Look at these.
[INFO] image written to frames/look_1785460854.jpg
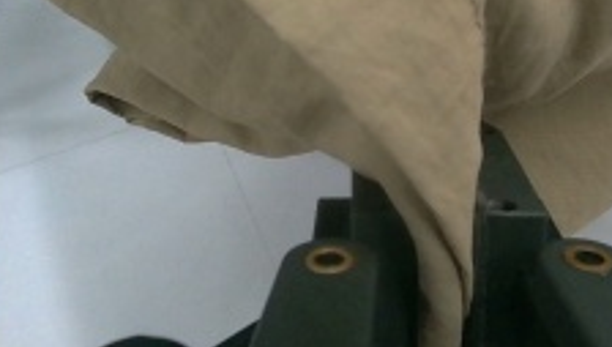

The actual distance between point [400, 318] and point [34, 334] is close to 19 cm.
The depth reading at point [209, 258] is 24 cm.
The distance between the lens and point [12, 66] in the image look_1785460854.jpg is 32 cm.
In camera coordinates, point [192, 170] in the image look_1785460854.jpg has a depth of 27 cm.
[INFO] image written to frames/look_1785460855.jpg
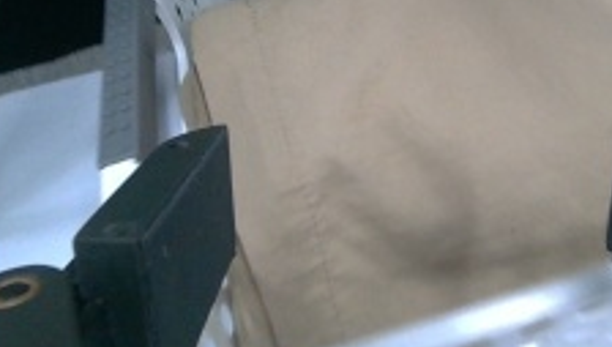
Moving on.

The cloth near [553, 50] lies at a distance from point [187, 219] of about 17 cm.
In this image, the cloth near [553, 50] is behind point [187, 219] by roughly 12 cm.
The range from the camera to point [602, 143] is 19 cm.
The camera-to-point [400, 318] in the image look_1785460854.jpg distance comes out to 8 cm.
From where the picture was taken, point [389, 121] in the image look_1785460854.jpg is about 7 cm away.
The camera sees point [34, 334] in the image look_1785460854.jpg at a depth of 23 cm.
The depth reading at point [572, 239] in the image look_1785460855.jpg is 18 cm.
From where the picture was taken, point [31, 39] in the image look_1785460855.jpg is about 105 cm away.
